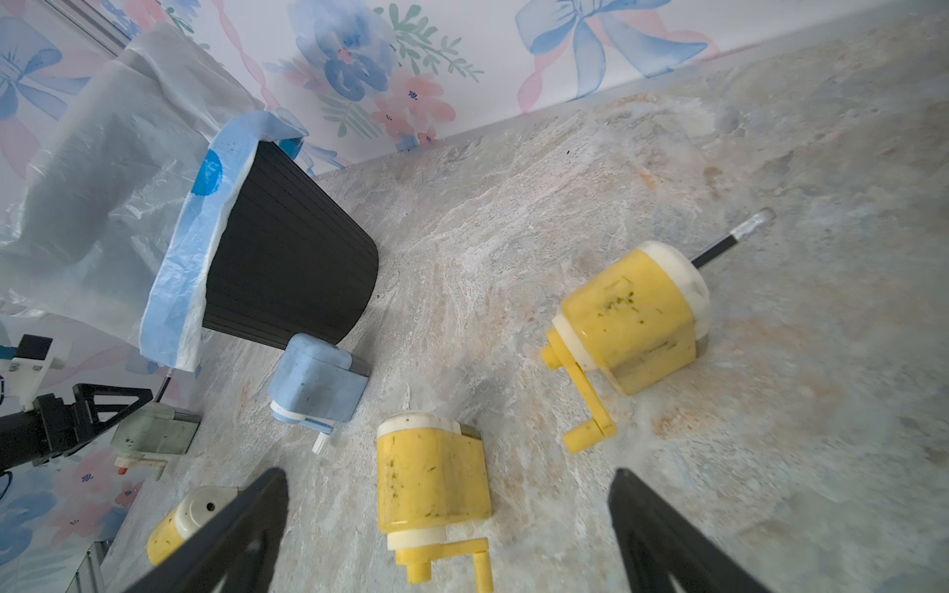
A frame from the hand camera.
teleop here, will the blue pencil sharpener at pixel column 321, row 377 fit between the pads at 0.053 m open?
no
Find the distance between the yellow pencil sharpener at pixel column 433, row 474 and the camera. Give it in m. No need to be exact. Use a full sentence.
The range from the camera to the yellow pencil sharpener at pixel column 433, row 474 is 0.20 m.
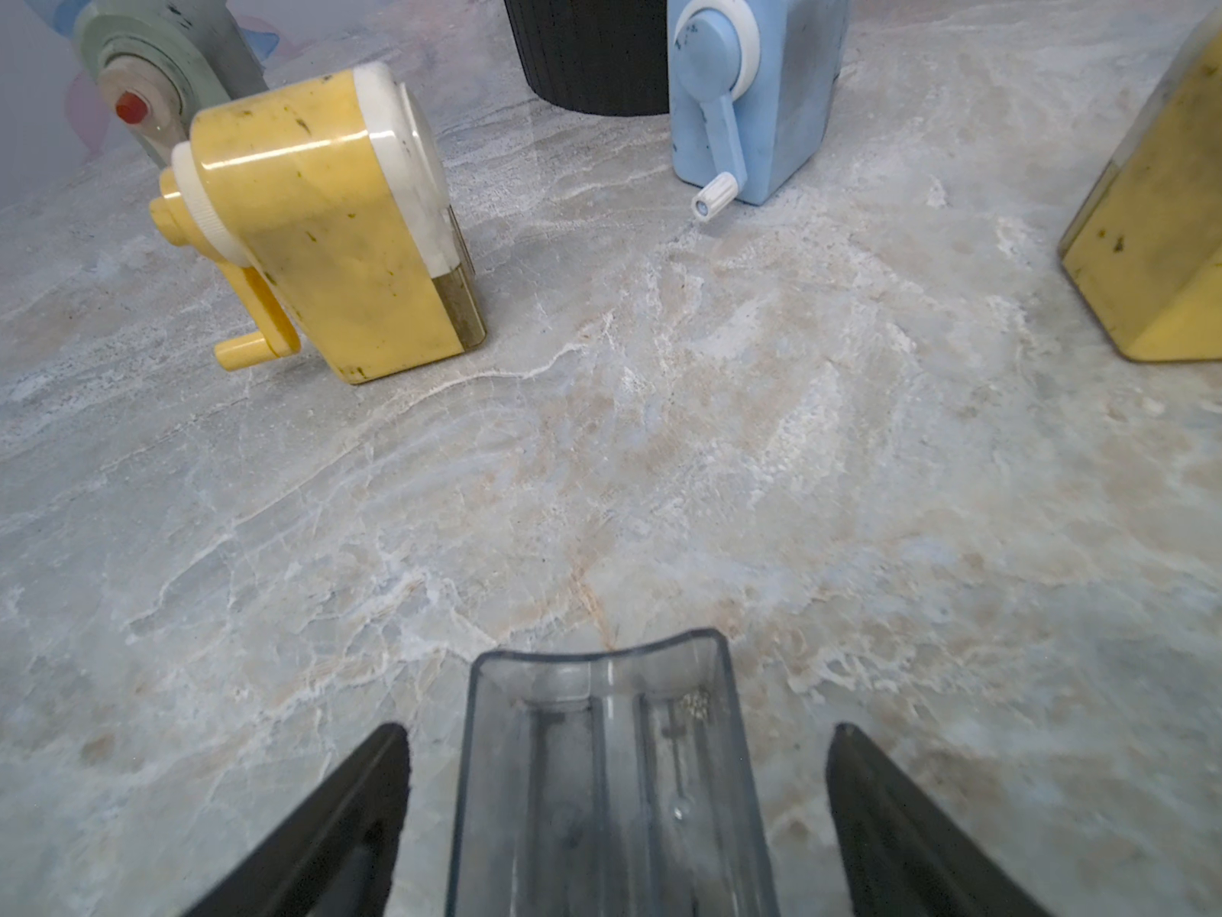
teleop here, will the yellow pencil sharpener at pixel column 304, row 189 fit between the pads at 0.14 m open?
yes
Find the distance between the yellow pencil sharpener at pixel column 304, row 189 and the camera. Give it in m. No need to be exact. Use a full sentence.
The range from the camera to the yellow pencil sharpener at pixel column 304, row 189 is 0.15 m.
